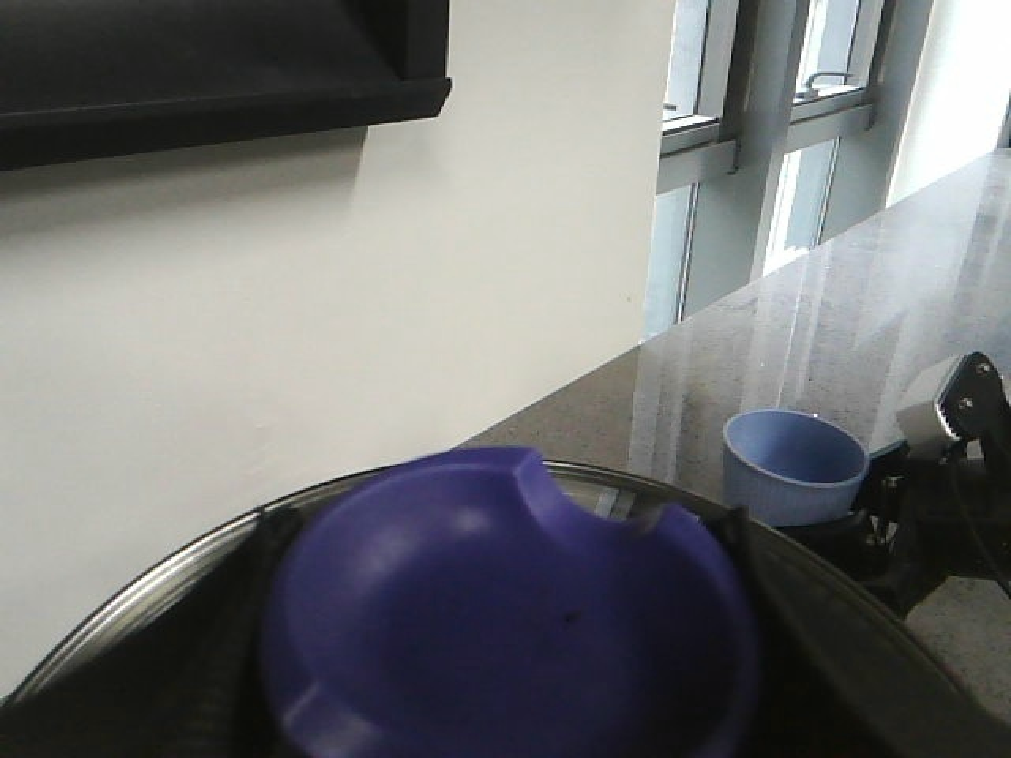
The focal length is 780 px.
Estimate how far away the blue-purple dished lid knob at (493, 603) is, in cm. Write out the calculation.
True size ≈ 5.0 cm
Edges: (267, 603), (746, 603)
Size in the image = 746 - 267 = 479 px
Distance = focal length × true size / size in the image = 780 × 5.0 / 479 = 8.1 cm
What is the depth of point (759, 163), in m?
1.68
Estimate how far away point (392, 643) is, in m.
0.08
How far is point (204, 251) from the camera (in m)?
0.46
